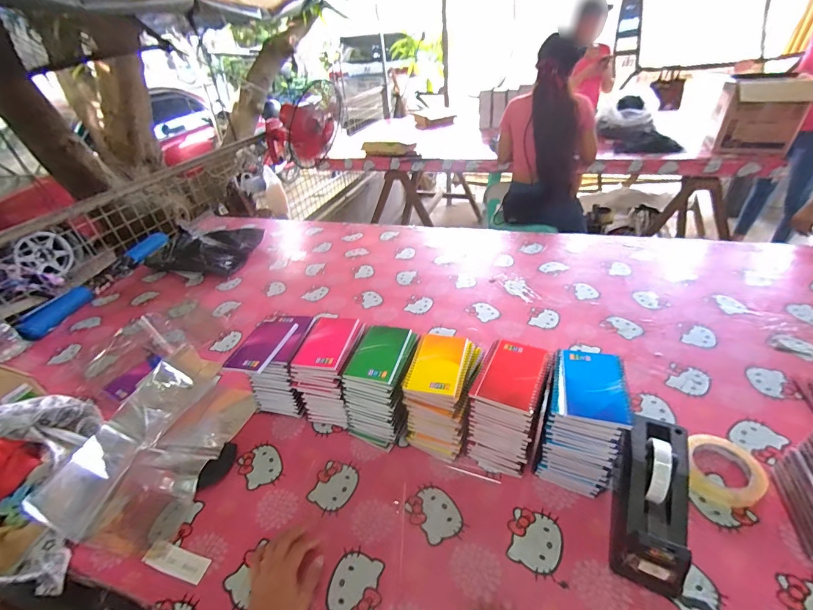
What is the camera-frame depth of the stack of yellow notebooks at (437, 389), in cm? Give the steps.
Opposite edges: (452, 335), (427, 453)
Actual span across the line of sight ≈ 21.2 cm
Span in the image = √((452 - 427)² + (453 - 335)²) = 121 px
Focal length ≈ 370 px
Distance from the camera = focal length × actual span / span in the image = 370 × 21.2 / 121 = 64.8 cm
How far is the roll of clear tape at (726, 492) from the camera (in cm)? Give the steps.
Opposite edges: (689, 477), (769, 478)
Actual span across the line of sight ≈ 12.3 cm
Span in the image = √((769 - 689)² + (478 - 477)²) = 80 px
Distance from the camera = focal length × actual span / span in the image = 370 × 12.3 / 80 = 56.9 cm
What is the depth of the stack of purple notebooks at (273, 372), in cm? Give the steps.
Opposite edges: (284, 315), (284, 415)
Actual span across the line of sight ≈ 20.1 cm
Span in the image = 415 - 315 = 100 px
Distance from the camera = focal length × actual span / span in the image = 370 × 20.1 / 100 = 74.4 cm
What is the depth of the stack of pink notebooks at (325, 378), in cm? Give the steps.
Opposite edges: (332, 317), (316, 423)
Actual span across the line of sight ≈ 20.8 cm
Span in the image = √((332 - 316)² + (423 - 317)²) = 107 px
Distance from the camera = focal length × actual span / span in the image = 370 × 20.8 / 107 = 71.9 cm
